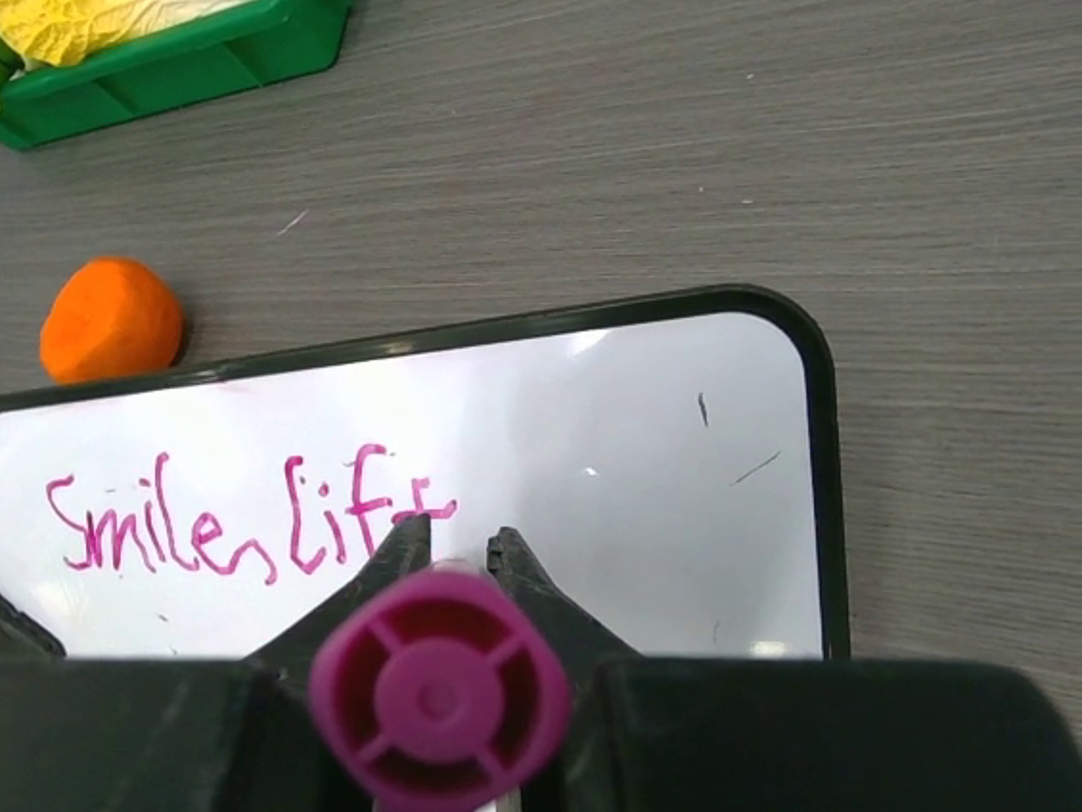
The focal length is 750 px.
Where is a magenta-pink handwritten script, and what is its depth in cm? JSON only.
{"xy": [152, 537], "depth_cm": 23.9}
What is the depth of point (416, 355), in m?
0.182
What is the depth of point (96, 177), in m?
0.546
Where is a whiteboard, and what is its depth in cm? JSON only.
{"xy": [182, 514], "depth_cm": 23.0}
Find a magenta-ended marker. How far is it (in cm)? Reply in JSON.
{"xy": [437, 690], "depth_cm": 5.0}
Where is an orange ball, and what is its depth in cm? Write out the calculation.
Location: (113, 326)
Endpoints: (42, 326), (179, 308)
Size in pixels = sqrt((179 - 42)^2 + (326 - 308)^2) = 138 px
True size: about 7.9 cm
Depth = focal length * true size / size in pixels = 750 * 7.9 / 138 = 42.9 cm
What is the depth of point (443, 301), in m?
0.370
